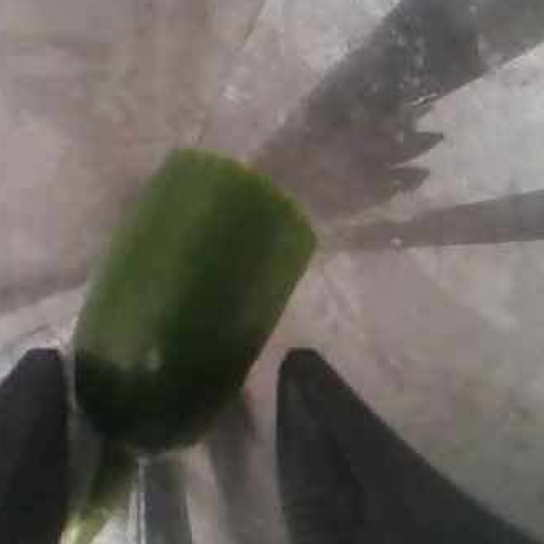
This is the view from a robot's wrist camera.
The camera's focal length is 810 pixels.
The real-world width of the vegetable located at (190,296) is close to 27 millimeters.
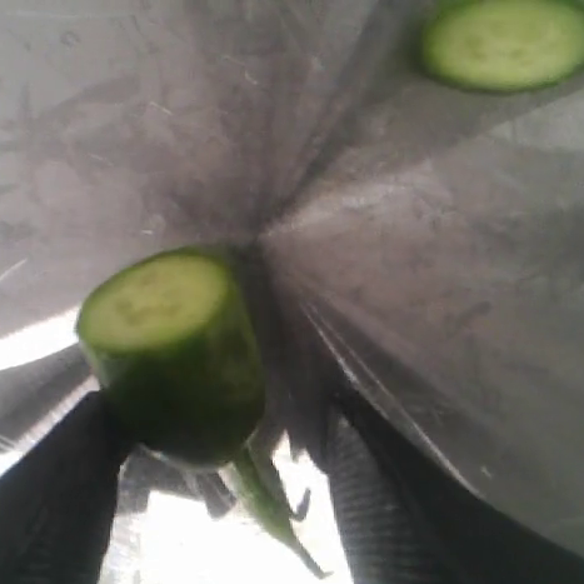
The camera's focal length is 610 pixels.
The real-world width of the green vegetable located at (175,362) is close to 26 millimeters.
